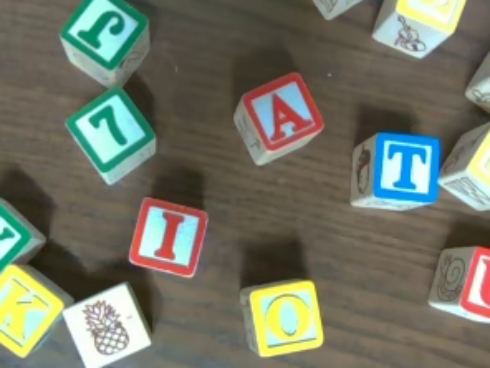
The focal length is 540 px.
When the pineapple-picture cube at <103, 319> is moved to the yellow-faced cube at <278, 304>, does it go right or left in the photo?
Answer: Right.
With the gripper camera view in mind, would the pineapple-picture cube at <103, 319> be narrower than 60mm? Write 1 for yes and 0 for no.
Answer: 1
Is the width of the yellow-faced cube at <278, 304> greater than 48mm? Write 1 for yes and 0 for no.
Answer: 0
